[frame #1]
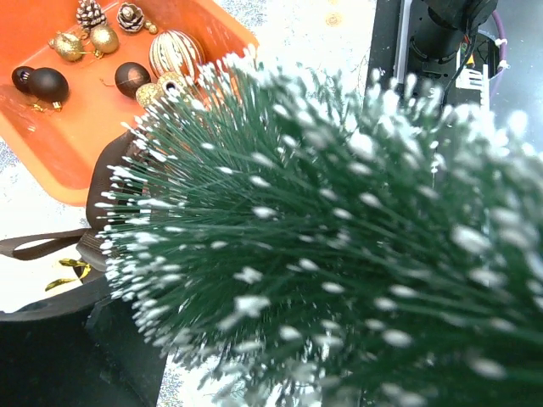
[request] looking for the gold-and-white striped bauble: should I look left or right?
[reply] Left
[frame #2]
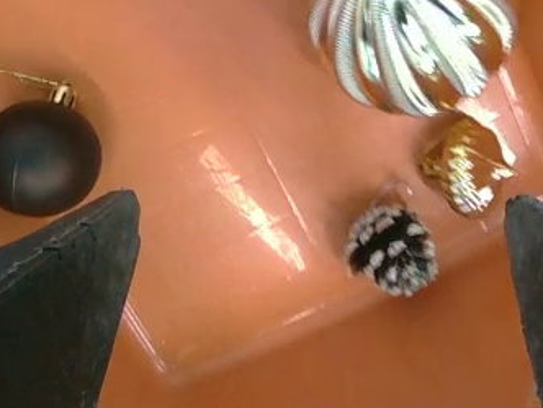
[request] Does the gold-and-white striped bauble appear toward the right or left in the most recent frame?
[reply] Right
